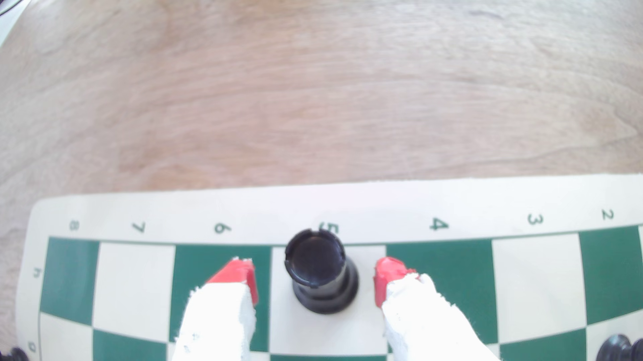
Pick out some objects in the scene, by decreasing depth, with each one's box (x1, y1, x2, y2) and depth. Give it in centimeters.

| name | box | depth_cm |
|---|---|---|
| green and white chessboard | [16, 175, 643, 361] | 12.7 |
| black chess piece | [285, 229, 359, 314] | 10.4 |

